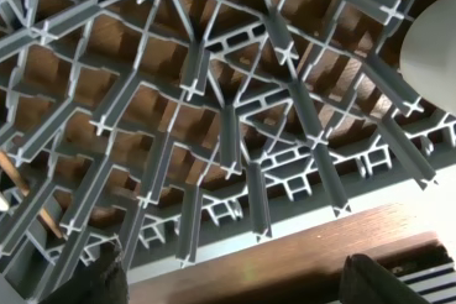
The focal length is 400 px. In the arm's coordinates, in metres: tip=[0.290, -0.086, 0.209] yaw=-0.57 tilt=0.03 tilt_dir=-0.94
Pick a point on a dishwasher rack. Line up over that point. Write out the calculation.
Dishwasher rack: at (215, 90)
Going straight down, the gripper lands at: (228, 53)
Gap right in the picture ~ -0.009 m
Gap up in the picture ~ -0.026 m
Picture right, in the arm's axes = (cos(yaw), sin(yaw)) = (cos(-0.57), sin(-0.57)) = (0.842, -0.540)
Picture up, in the arm's axes = (-sin(yaw), cos(yaw)) = (0.540, 0.842)
Move = gap right * picture right + gap up * picture up = -0.009 * (0.842, -0.540) + (-0.026) * (0.540, 0.842) = (-0.022, -0.017) m
New position = tip + move = (0.290, -0.086) + (-0.022, -0.017) = (0.268, -0.103) m
Length of the move = sqrt((-0.022)**2 + (-0.017)**2) = 0.028 m
Lined up already (within 0.02 m)? 0.028 >= 0.02, so no
